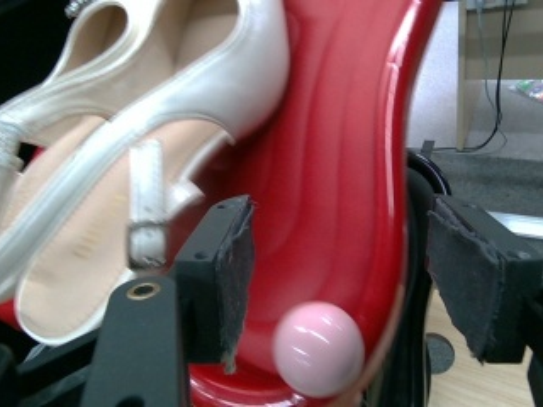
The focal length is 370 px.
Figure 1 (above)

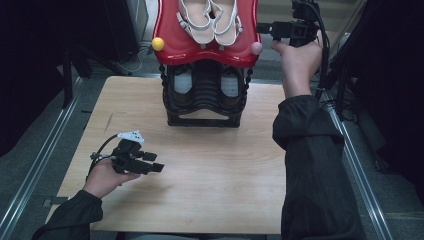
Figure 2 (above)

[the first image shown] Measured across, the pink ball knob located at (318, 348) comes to 32 millimetres.
